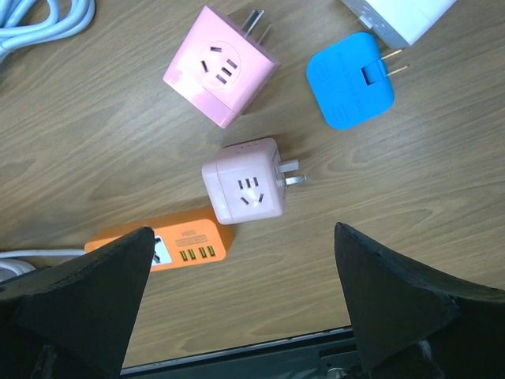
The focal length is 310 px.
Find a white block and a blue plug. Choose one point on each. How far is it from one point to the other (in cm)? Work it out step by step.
White block: pixel (398, 16), depth ≈ 18.4 cm
Blue plug: pixel (349, 79), depth ≈ 24.1 cm
Difference in the image plane ≈ 2.2 cm
Depth difference = 24.1 − 18.4 = 5.7 cm
Distance = √(difference in the image plane² + depth difference²) = √(2.2² + 5.7²) = 6.1 cm
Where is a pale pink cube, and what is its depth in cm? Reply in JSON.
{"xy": [246, 190], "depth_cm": 24.6}
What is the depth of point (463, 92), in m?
0.247
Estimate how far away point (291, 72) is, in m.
0.262
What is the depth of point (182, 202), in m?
0.329
